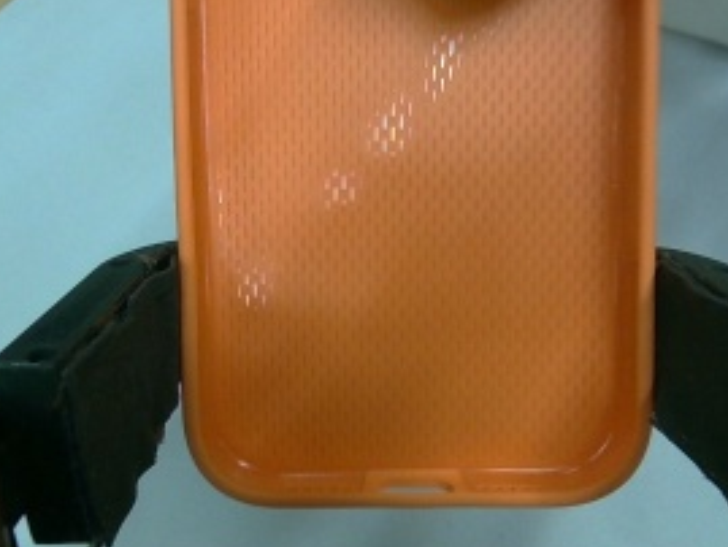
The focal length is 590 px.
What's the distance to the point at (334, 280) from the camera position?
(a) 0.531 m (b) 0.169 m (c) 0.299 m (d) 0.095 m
d
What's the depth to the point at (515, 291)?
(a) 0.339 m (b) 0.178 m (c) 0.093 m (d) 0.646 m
c
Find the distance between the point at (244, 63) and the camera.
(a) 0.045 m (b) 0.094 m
b
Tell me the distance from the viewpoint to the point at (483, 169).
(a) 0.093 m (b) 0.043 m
a
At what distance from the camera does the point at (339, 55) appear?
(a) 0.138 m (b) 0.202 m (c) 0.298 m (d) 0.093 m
d
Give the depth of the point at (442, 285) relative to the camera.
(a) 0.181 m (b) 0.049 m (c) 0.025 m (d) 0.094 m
d
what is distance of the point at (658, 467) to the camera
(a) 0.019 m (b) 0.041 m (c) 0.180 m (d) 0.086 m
c
